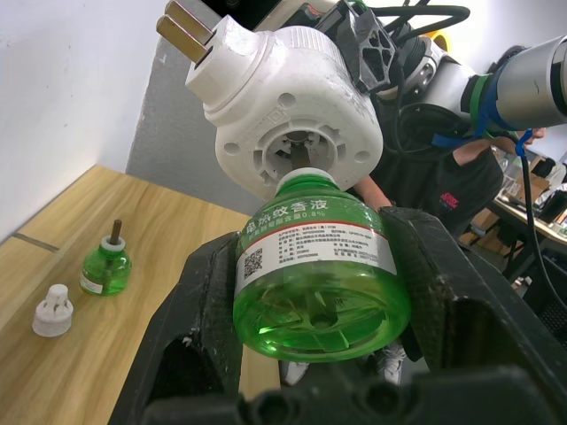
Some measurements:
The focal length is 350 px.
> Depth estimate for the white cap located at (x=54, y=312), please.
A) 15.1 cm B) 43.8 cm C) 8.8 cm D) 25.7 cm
D) 25.7 cm
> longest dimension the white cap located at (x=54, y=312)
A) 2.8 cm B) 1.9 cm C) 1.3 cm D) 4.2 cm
D) 4.2 cm
